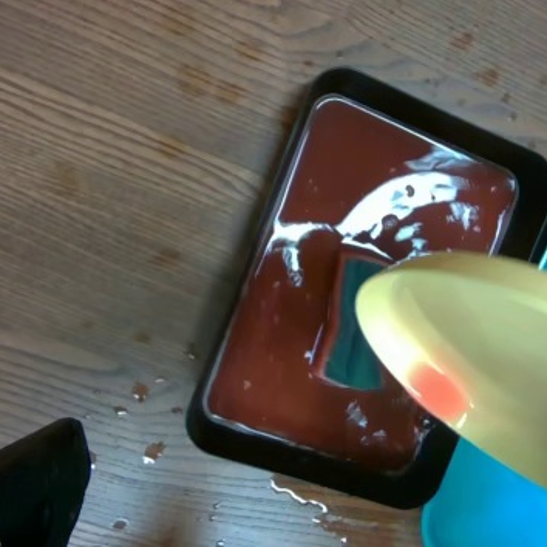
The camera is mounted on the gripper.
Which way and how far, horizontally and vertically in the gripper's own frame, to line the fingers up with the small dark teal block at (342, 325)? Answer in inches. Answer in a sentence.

Aligning the claw with the small dark teal block at (342, 325) in the tool frame takes 0.3 inches right and 4.7 inches down.

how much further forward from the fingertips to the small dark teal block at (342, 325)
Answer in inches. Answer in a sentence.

For the fingertips to be even with the small dark teal block at (342, 325), the arm must advance 9.1 inches.

